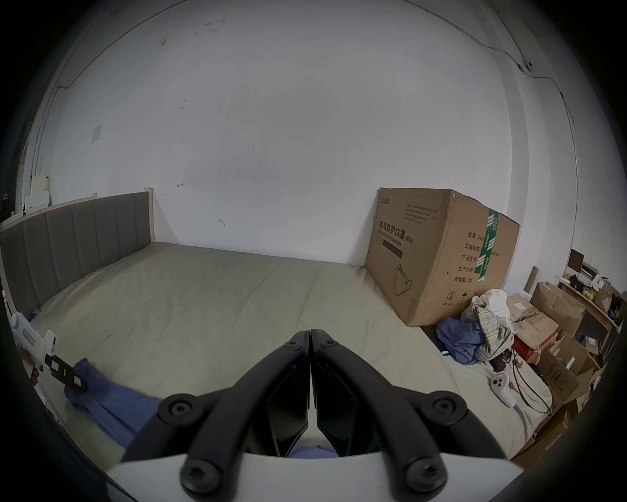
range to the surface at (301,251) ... 1.142 m
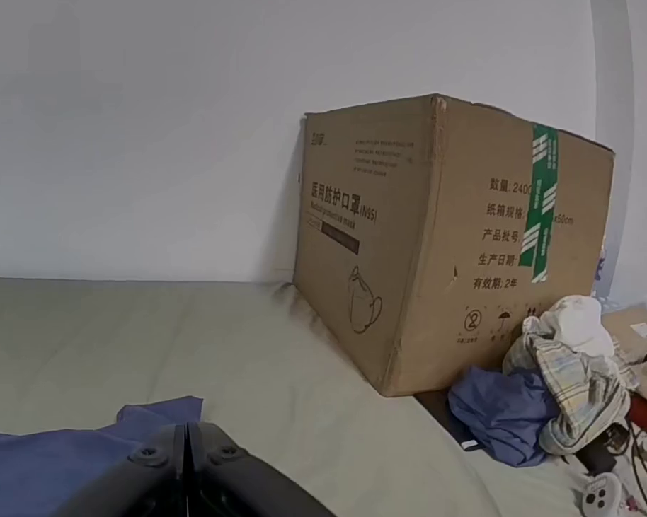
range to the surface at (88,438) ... 0.407 m
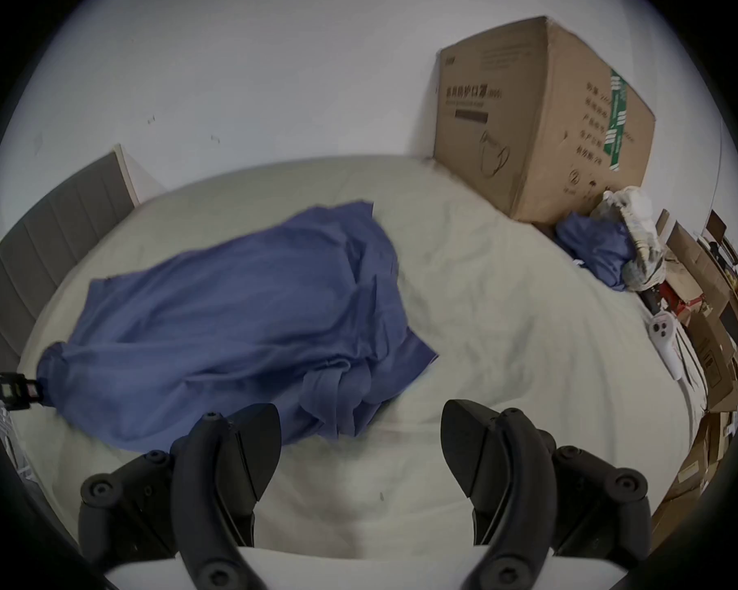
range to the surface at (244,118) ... 0.674 m
